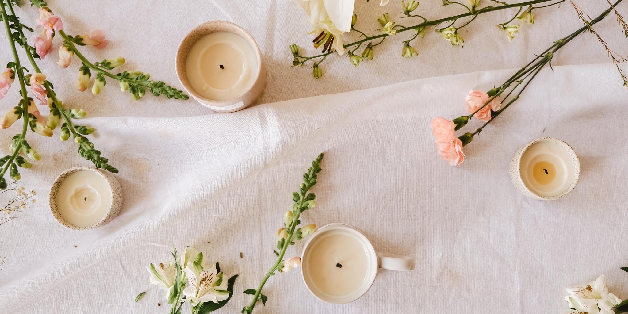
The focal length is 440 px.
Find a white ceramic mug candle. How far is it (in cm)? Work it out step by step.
Location: (343, 264)
Edges: (301, 264), (414, 262)
Span in pixels = √((414 − 301)² + (264 − 262)²) = 113 px
Physical span ≈ 11.7 cm
Depth = focal length × physical span ÷ span in pixels = 440 × 11.7 ÷ 113 = 45.6 cm
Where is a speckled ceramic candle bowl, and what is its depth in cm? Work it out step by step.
Location: (228, 103)
Edges: (191, 30), (250, 105)
Span in pixels = √((250 − 191)² + (105 − 30)²) = 95 px
Physical span ≈ 9.4 cm
Depth = focal length × physical span ÷ span in pixels = 440 × 9.4 ÷ 95 = 43.5 cm
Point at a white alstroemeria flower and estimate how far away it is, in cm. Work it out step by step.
Location: (596, 294)
Edges: (565, 289), (621, 300)
Span in pixels = √((621 − 565)² + (300 − 289)²) = 57 px
Physical span ≈ 5.9 cm
Depth = focal length × physical span ÷ span in pixels = 440 × 5.9 ÷ 57 = 45.5 cm
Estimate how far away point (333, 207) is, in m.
0.476
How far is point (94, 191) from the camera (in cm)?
46.2
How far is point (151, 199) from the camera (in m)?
0.481
